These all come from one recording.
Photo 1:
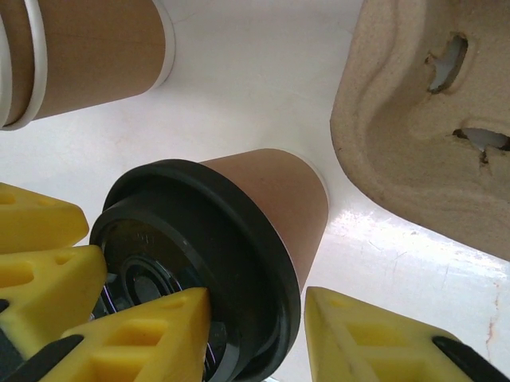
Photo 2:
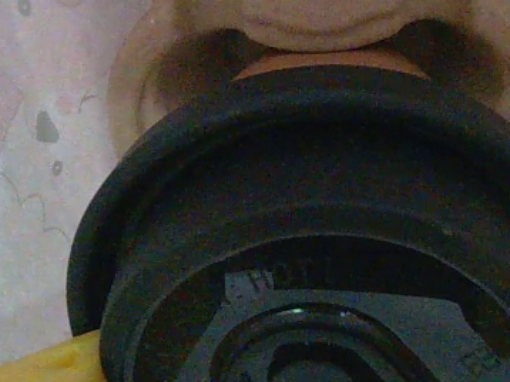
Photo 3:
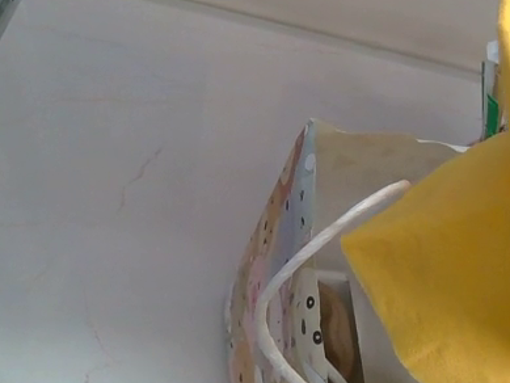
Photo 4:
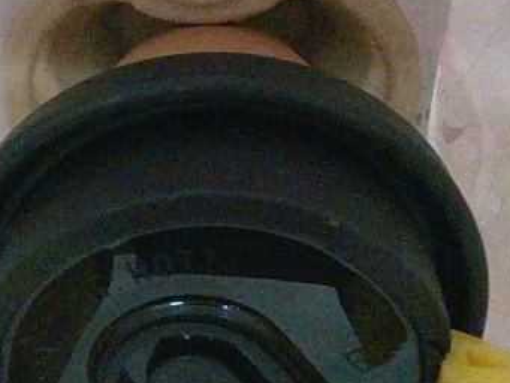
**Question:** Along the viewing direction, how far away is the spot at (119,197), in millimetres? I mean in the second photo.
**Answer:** 84

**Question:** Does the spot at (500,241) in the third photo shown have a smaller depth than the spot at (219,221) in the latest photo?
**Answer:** no

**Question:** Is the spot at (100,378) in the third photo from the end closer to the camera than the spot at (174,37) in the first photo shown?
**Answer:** yes

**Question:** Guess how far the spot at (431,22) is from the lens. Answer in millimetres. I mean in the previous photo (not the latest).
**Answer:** 700

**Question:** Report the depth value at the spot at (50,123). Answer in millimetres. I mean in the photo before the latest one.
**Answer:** 560

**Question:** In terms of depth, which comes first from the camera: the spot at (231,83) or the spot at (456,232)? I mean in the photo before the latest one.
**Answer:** spot at (456,232)

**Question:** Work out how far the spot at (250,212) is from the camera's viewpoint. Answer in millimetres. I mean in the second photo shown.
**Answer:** 69

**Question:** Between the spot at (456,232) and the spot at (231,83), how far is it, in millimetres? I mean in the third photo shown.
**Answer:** 477

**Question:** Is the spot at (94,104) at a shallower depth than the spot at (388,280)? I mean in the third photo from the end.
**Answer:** no

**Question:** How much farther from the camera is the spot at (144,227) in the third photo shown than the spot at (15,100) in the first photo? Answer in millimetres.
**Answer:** 395

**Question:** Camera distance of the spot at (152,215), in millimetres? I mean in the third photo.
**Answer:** 524

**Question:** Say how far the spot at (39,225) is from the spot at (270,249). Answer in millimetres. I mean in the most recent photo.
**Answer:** 28

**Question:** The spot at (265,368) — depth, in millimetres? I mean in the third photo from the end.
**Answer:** 80

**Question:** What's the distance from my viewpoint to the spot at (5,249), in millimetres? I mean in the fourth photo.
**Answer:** 74

